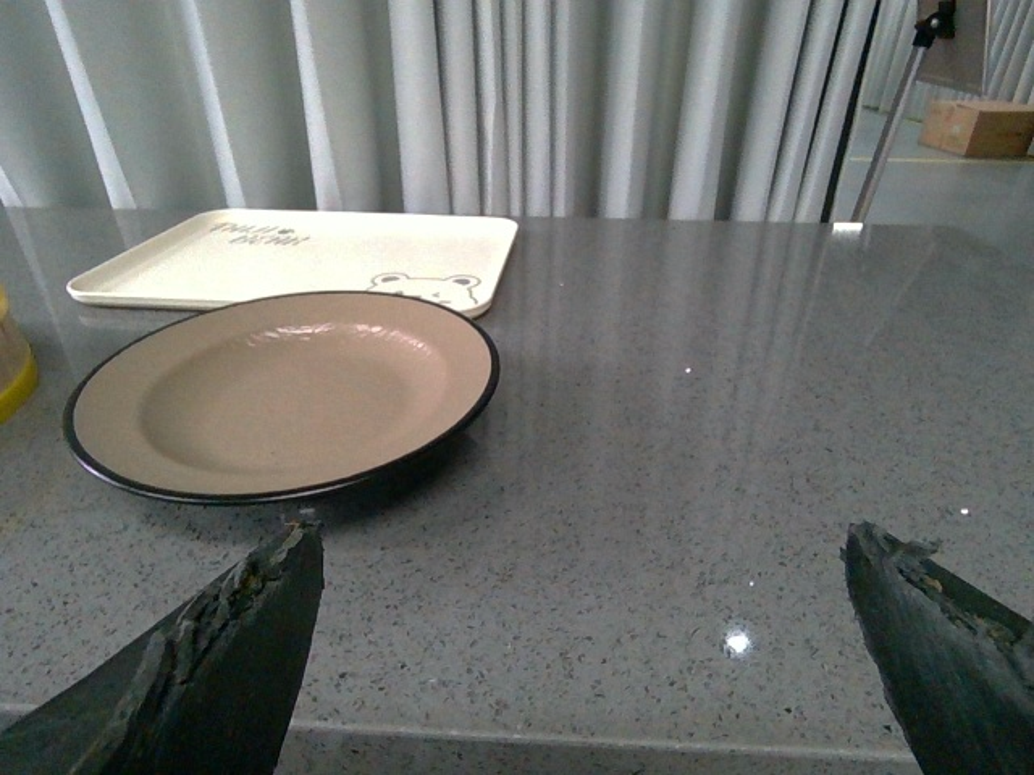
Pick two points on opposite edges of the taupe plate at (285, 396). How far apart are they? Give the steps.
Actual span ≈ 21.6 cm
Edges: (66, 426), (498, 369)
Span in the image = √((498 − 66)² + (426 − 369)²) = 436 px
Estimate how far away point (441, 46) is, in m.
0.710
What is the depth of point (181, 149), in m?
0.825
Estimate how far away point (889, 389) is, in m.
0.434
